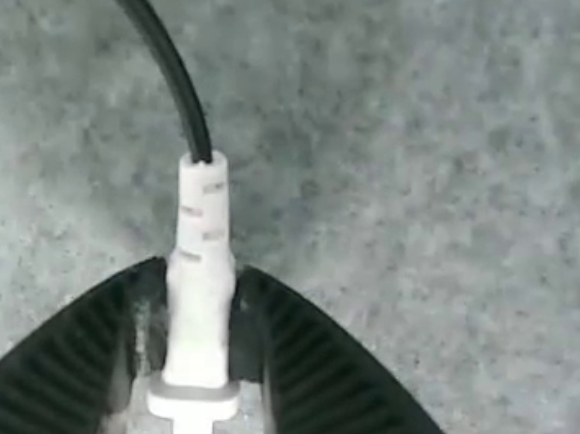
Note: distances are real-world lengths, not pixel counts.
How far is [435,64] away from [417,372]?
56mm

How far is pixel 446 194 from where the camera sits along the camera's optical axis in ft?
0.39

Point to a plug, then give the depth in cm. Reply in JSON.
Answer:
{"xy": [201, 211], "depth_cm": 11.3}

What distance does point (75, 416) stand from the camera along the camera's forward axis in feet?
0.30

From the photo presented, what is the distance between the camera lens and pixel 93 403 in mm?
96

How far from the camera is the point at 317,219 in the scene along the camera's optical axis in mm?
123

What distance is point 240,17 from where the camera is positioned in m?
0.11

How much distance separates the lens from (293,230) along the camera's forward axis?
0.12 meters

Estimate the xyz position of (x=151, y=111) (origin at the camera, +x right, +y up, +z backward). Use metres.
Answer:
(-0.023, 0.017, -0.117)

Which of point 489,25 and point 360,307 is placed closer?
point 489,25

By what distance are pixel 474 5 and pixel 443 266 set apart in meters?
0.04

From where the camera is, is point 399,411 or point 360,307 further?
point 360,307

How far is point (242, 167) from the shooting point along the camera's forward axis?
120mm

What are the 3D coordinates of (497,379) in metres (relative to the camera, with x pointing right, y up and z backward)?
(0.036, -0.028, -0.134)

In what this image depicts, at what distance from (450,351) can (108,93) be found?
73 mm

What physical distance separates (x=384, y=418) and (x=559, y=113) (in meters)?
0.05

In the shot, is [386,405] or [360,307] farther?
[360,307]

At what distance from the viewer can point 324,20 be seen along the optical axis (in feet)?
0.36
